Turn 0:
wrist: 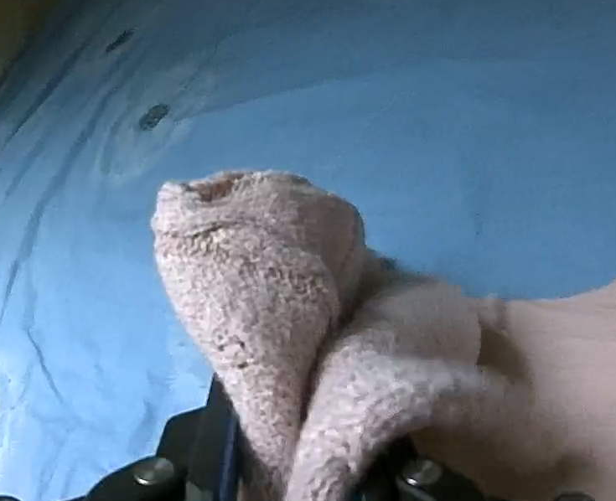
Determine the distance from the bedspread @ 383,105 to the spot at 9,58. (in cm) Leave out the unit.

116.7

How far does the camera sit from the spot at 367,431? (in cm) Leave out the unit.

8.5

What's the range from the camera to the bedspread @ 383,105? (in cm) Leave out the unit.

39.9

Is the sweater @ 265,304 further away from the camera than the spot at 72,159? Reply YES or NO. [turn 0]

NO

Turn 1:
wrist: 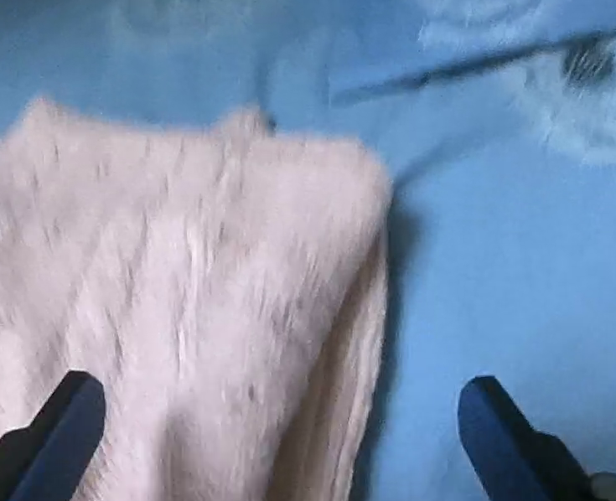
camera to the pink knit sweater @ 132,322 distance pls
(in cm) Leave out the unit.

17.4

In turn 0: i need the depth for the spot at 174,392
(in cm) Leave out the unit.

33.7

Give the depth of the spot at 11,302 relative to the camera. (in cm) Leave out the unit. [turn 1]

17.9

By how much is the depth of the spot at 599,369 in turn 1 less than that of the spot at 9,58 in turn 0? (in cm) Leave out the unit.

93.7

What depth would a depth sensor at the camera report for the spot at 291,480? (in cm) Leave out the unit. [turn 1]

15.7

